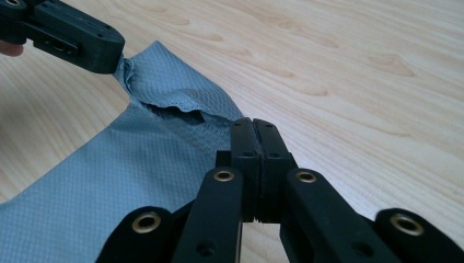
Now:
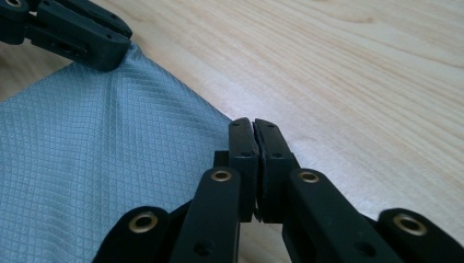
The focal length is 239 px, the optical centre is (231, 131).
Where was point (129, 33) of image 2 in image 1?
moved
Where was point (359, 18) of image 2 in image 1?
[317, 91]
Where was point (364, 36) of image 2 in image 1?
[320, 107]
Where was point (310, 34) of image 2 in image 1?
[278, 106]
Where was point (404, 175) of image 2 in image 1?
hidden
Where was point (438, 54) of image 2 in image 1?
[376, 122]
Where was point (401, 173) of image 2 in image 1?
hidden
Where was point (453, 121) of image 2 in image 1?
[383, 178]
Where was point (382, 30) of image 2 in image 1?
[334, 101]
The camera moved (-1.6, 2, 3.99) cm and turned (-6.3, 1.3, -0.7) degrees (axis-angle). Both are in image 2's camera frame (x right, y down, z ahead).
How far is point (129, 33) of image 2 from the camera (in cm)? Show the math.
Match in image 1: it moved, so can't triangulate
Depth ~ 12.4 cm
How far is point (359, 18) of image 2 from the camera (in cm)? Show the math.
Match in image 1: (317, 91)
Lens distortion: small
With the camera's turn undone = (317, 91) rotated by (6.3, -1.3, 0.7) degrees = (314, 65)
Parallax in y = 65 - 18 = 47 px
Pixels from centre = 65 - 131 = -66 px
Depth = (focal length * move down - pixels from centre * move ahead) / parallax = (239 * 2 - (-66) * 3.99) / 47 = (478 - (-263.34)) / 47 = 741.34 / 47 = 15.8 cm
